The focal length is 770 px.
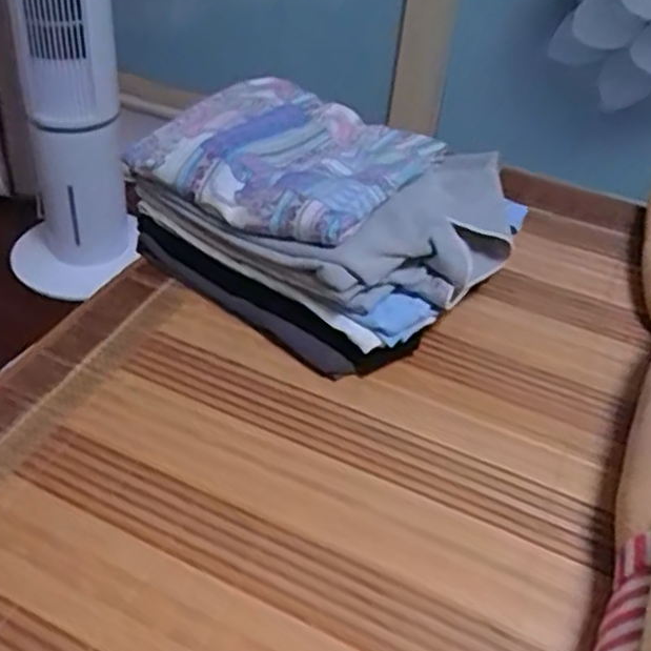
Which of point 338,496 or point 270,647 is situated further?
point 338,496

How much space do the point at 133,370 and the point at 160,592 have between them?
24.9cm

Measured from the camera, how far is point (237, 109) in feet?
2.976

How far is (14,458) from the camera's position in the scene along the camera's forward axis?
655 millimetres

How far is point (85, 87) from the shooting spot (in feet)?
4.747

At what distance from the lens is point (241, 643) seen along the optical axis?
55.0 centimetres

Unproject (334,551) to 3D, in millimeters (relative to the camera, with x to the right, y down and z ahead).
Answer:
(7, 181, 619)

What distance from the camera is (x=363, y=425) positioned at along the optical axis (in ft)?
2.381

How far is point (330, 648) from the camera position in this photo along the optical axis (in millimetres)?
555

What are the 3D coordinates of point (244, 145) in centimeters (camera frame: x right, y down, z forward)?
(-9.2, -20.4, 86.3)

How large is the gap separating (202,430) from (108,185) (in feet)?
3.670

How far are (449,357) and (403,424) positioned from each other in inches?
4.59

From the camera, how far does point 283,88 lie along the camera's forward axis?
958 millimetres

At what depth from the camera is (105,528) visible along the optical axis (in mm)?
614

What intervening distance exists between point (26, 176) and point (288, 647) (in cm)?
151.9

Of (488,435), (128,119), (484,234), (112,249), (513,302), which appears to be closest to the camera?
(488,435)

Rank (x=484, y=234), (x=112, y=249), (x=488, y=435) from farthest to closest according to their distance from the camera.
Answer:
(x=112, y=249) > (x=484, y=234) > (x=488, y=435)

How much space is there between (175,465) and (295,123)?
0.444 metres

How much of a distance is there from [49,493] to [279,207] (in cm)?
34.6

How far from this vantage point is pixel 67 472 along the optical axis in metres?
0.648

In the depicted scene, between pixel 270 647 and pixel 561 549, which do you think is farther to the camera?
pixel 561 549

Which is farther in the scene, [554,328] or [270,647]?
[554,328]

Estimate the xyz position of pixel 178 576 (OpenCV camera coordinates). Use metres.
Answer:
(-0.113, 0.192, 0.588)
